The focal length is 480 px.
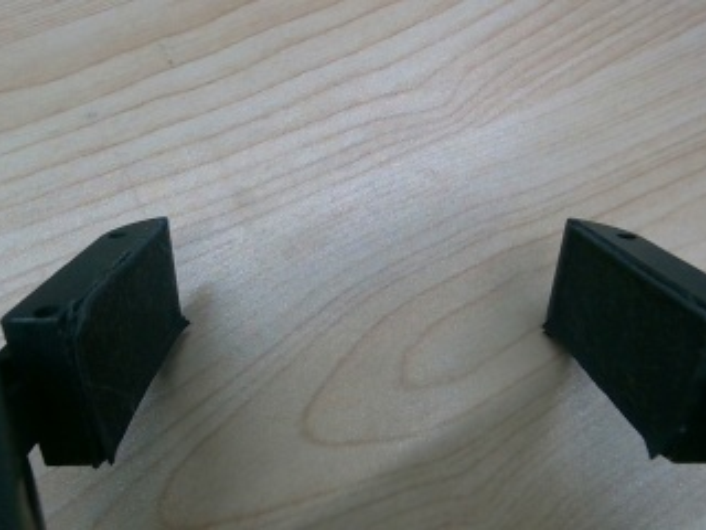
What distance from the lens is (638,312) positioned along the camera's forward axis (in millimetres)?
71

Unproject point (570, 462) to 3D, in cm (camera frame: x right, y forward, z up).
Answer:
(4.1, 9.2, -3.7)

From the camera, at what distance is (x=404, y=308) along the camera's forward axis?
102mm

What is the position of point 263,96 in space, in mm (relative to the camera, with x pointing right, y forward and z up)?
(-23, 124, 44)

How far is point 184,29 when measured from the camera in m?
0.133

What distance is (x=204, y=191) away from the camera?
11.2 centimetres

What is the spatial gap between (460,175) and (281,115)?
1.87 inches

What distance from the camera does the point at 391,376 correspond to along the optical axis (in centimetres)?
9.7

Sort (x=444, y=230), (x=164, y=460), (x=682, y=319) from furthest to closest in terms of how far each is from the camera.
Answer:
(x=444, y=230)
(x=164, y=460)
(x=682, y=319)

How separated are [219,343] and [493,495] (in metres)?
0.060

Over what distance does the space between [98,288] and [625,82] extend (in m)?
0.137

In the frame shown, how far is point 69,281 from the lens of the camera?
6.4 cm

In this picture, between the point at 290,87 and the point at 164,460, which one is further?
the point at 290,87

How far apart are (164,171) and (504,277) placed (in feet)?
0.273

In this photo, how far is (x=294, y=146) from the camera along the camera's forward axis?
0.387 ft

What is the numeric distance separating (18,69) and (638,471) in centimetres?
17.4

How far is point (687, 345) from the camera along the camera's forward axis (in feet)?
0.205

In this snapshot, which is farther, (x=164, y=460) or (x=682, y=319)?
(x=164, y=460)

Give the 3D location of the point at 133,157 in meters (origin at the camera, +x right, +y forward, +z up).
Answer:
(-0.054, 0.115, 0.026)

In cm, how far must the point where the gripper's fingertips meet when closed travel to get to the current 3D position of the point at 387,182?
1.8

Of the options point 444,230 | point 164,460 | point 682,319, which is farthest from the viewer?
point 444,230

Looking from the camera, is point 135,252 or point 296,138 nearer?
point 135,252

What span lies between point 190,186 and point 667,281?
0.315 feet

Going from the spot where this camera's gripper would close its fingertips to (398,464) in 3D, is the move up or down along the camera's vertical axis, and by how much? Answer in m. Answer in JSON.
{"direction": "down", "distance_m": 0.042}

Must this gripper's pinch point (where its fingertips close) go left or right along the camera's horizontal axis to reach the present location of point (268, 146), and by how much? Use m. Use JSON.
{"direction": "left", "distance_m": 0.022}

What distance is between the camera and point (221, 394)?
0.094 m

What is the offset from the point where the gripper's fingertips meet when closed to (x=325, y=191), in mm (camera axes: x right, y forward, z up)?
(-7, 5, 13)
